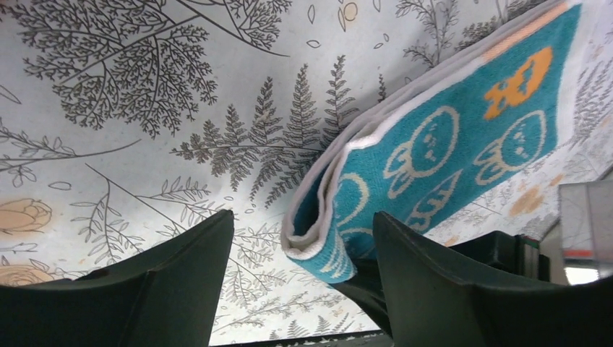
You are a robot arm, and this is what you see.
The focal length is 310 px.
How much distance lies between the teal towel at (448, 152) and the spot at pixel (467, 124), point to point? ~0.8 inches.
Which is farther away in this picture, the spot at pixel (149, 119) or the teal towel at (448, 152)? The teal towel at (448, 152).
Estimate the real-world distance between the spot at pixel (466, 92) and the spot at pixel (149, 119). ~6.6 inches.
I want to know how far the spot at pixel (102, 54) is from the camera. ~4.1 inches.
Work out whether the spot at pixel (352, 139) or the spot at pixel (371, 278) is the more distant one. The spot at pixel (371, 278).
